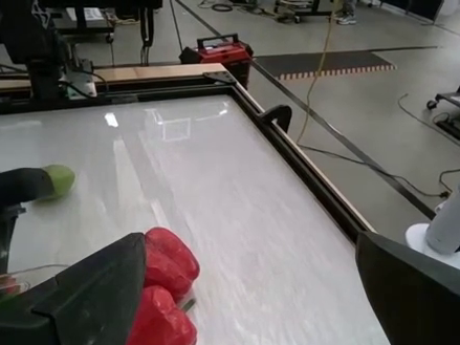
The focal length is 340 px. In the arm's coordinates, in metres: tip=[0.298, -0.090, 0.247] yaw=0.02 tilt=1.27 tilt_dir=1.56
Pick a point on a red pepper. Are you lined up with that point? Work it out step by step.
Red pepper: at (163, 333)
Spot straight below the gripper: below the image
Offset right in the image ≈ -0.037 m
Offset up in the image ≈ 0.076 m
Image right, in the arm's axes = (cos(yaw), sin(yaw)) = (cos(0.02), sin(0.02)) = (1.000, 0.020)
Image up, in the arm's axes = (-sin(yaw), cos(yaw)) = (-0.020, 1.000)
Move = offset right × image right + offset up × image up = -0.037 × (1.000, 0.020) + 0.076 × (-0.020, 1.000) = (-0.039, 0.075) m
Target = tip + move = (0.298, -0.090) + (-0.039, 0.075) = (0.259, -0.015) m
Distance to move = √((-0.039)² + 0.075²) = 0.085 m
Lined up (within 0.02 m)? 0.085 ≥ 0.02, so no
